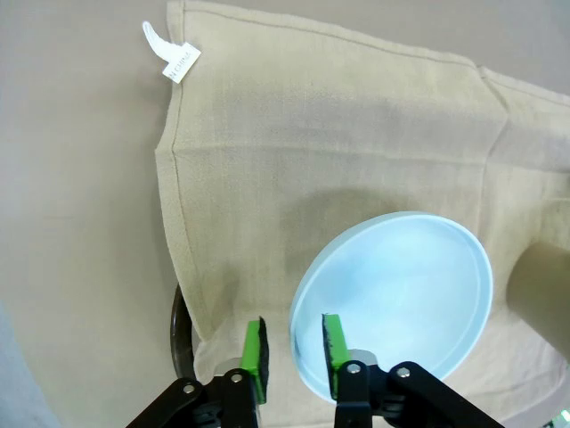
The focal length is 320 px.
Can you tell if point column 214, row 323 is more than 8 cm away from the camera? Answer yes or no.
yes
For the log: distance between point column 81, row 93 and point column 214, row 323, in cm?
about 16.0 cm
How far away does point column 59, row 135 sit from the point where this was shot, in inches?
about 6.3 in
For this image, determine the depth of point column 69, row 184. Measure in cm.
about 16.8 cm
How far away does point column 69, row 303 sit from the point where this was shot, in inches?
about 7.3 in
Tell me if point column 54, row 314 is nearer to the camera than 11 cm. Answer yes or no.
no
